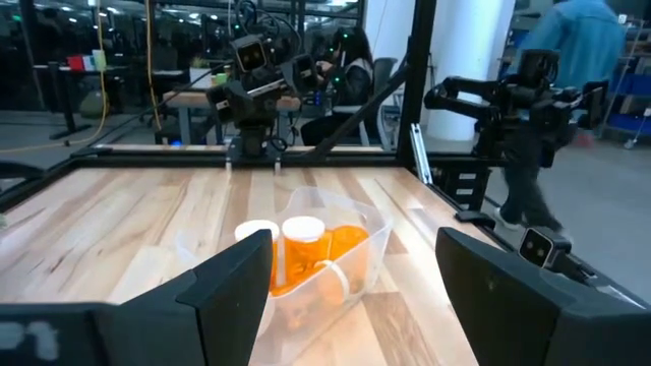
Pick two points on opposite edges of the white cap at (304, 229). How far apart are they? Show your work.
Real span ≈ 4.6 cm
Opposite edges: (282, 229), (324, 229)
Apparent span = 324 − 282 = 42 px
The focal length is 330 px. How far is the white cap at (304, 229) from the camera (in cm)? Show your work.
Depth = focal length × real span ÷ apparent span = 330 × 4.6 ÷ 42 = 36.1 cm
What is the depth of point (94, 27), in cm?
358.4
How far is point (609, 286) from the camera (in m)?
0.379
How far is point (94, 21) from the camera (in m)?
3.567
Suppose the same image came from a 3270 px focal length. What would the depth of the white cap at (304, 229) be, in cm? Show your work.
Depth = focal length × real span ÷ apparent span = 3270 × 4.6 ÷ 42 = 358.1 cm
